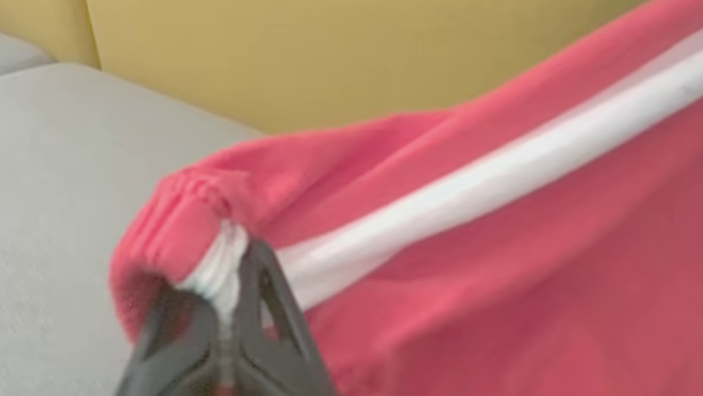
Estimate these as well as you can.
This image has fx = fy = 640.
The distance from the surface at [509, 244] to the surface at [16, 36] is 191.6 centimeters.
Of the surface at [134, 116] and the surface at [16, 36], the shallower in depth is the surface at [134, 116].
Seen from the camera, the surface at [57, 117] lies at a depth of 99.3 centimeters.
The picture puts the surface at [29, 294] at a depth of 58.1 centimeters.
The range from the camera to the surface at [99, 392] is 49.0 centimeters.
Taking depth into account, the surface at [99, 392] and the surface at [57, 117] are 64.6 centimeters apart.
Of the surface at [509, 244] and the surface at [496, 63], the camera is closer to the surface at [509, 244].
